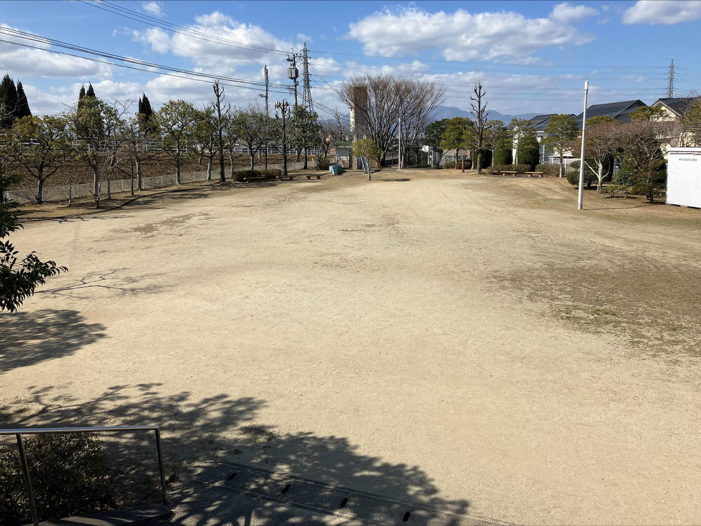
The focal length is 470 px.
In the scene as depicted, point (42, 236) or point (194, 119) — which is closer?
point (42, 236)

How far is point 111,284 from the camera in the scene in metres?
11.3

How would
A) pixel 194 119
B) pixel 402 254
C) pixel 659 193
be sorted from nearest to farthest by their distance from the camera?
pixel 402 254 → pixel 659 193 → pixel 194 119

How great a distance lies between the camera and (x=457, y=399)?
5.98 metres

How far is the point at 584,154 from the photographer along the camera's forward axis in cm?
2058

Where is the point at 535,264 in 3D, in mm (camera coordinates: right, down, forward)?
(4851, 31, 12477)

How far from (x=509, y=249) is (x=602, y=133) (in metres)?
12.3

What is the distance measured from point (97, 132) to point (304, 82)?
40.0m

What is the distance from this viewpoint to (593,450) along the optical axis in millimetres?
4879

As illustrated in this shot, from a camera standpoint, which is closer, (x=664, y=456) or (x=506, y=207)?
(x=664, y=456)

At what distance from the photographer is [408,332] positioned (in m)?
8.23

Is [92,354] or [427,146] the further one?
[427,146]

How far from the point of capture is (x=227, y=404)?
5.90 m

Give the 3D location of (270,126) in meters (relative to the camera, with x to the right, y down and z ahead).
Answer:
(-6.98, -11.97, 41.69)

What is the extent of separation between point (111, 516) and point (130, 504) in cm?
35

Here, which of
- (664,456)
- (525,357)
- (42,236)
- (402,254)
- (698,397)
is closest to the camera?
(664,456)

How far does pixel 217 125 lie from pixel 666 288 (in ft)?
95.3

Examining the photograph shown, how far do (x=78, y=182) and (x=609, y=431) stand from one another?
3031cm

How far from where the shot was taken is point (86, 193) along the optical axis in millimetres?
25438

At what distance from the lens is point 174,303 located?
987cm

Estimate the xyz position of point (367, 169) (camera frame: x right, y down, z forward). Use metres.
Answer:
(1.36, -7.63, 38.88)

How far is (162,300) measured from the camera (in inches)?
395

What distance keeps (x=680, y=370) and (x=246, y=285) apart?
27.3 ft
